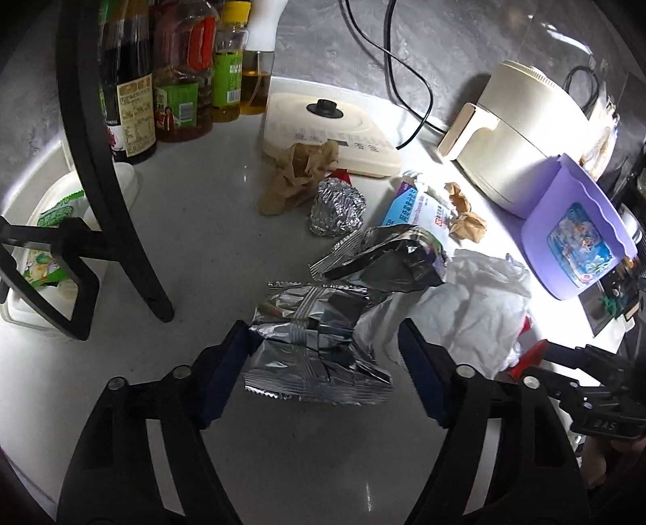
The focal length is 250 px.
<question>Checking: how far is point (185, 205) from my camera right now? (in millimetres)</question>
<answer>190 mm</answer>
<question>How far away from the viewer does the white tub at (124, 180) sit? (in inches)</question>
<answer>6.5 in</answer>
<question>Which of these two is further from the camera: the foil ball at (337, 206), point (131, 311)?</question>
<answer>the foil ball at (337, 206)</answer>
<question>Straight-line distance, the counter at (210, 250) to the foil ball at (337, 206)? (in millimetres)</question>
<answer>100 mm</answer>
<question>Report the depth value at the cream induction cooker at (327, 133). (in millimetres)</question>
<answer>275 mm</answer>
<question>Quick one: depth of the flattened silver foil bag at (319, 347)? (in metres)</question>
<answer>0.102 m</answer>
